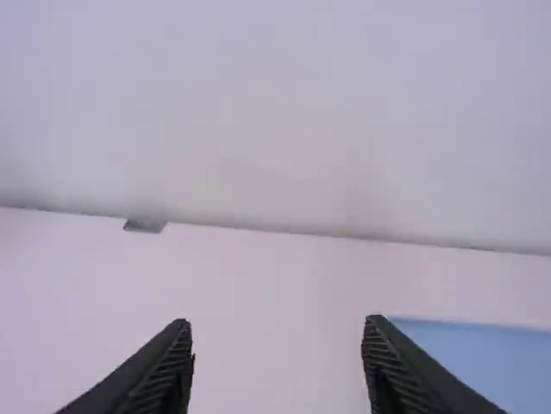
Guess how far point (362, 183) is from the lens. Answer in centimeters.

53.9

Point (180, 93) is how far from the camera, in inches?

19.0

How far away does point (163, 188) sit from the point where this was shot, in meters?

0.575

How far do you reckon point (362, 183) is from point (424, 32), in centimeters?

22.0

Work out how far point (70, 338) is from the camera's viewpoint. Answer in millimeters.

401

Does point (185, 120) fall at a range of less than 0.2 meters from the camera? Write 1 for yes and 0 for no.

0

